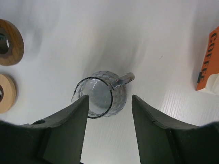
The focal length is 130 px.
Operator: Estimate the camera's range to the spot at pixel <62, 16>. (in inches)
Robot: Around 14.3 inches.
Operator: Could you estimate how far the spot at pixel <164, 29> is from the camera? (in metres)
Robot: Around 0.303 metres.
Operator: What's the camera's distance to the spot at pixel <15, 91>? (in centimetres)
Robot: Around 39.3 centimetres.
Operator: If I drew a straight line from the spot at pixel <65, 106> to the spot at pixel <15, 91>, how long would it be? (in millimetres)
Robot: Around 169 millimetres.
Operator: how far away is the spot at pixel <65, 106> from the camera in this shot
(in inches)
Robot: Around 14.2 inches.
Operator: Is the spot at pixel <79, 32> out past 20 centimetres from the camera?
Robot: Yes.
